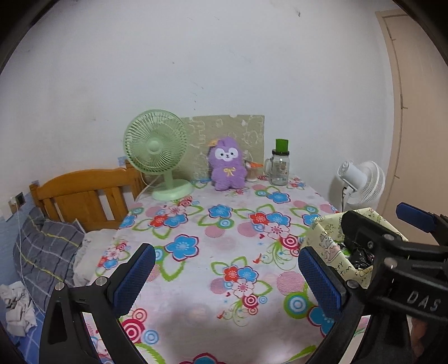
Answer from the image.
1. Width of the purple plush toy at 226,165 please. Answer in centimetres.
Around 13.2 cm
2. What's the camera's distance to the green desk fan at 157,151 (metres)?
Around 0.486 m
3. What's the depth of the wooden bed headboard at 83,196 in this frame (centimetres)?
Around 69.3 cm
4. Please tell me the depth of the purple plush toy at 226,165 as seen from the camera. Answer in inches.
Around 25.6 in
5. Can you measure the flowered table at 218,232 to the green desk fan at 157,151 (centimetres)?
Around 30.4 cm
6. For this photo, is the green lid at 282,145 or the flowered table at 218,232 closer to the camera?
The flowered table
